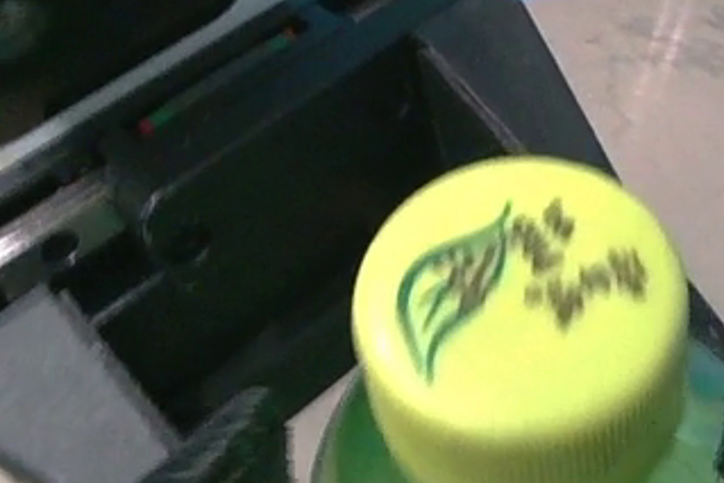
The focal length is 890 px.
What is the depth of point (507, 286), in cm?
7.6
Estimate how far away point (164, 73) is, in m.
0.15
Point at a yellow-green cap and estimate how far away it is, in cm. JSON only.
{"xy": [523, 291], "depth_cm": 7.5}
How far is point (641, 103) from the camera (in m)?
0.66
